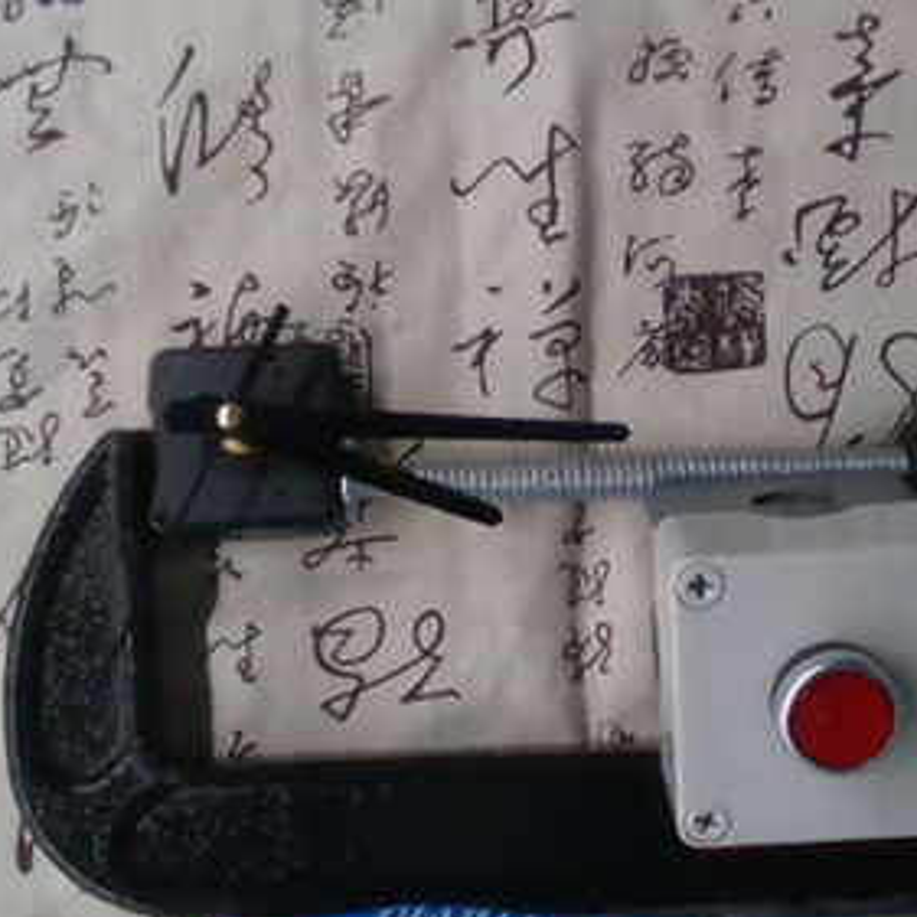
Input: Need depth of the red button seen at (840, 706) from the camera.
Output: About 314 mm
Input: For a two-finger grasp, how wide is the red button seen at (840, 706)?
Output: About 23 mm
